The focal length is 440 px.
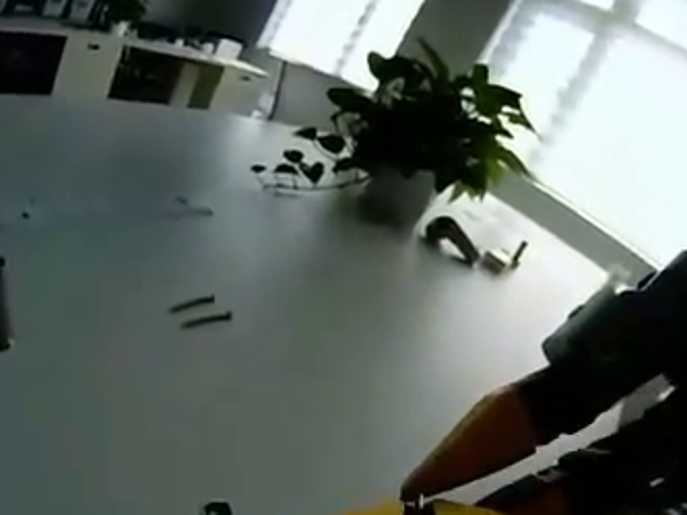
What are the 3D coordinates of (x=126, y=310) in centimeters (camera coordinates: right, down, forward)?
(-18.7, 3.9, 33.9)

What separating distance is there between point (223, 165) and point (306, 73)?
103.7 cm

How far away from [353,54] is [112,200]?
3176 mm

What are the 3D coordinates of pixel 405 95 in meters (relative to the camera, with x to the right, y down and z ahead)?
(0.113, -0.322, 0.813)

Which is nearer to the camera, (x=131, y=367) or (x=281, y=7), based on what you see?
(x=131, y=367)

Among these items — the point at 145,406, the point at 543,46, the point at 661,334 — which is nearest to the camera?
the point at 661,334

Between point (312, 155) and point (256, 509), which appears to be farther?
point (312, 155)

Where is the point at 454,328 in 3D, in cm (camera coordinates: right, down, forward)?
(14.6, 9.3, 55.1)

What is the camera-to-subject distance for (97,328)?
0.306m

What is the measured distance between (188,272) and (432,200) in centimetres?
58.0

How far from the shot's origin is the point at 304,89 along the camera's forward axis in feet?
5.394

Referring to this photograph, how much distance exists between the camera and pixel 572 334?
12.2 centimetres

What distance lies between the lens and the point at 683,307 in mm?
111

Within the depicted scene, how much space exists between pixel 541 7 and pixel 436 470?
289.9 centimetres

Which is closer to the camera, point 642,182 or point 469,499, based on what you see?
point 469,499

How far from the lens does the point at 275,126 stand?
1273 mm

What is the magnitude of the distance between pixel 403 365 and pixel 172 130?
70.7 centimetres

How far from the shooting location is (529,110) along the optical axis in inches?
90.45

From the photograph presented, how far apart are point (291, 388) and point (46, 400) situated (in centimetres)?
19.5

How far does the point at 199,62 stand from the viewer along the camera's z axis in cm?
315.7

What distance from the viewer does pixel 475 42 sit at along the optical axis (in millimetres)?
2410

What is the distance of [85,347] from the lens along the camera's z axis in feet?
0.931

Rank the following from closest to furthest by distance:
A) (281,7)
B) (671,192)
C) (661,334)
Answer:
(661,334) → (671,192) → (281,7)
